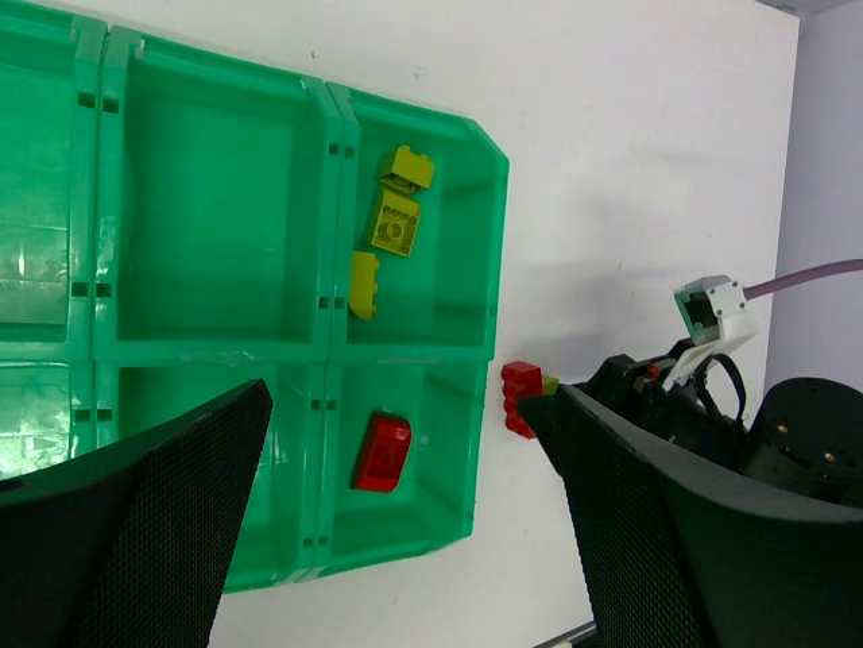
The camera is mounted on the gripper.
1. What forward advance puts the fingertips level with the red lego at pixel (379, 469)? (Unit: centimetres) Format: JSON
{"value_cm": 9.4}
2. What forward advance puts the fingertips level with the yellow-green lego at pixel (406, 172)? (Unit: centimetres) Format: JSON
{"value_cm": 24.2}
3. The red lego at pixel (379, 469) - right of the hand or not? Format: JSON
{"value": false}
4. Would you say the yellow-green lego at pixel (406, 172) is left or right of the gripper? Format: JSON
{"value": "left"}
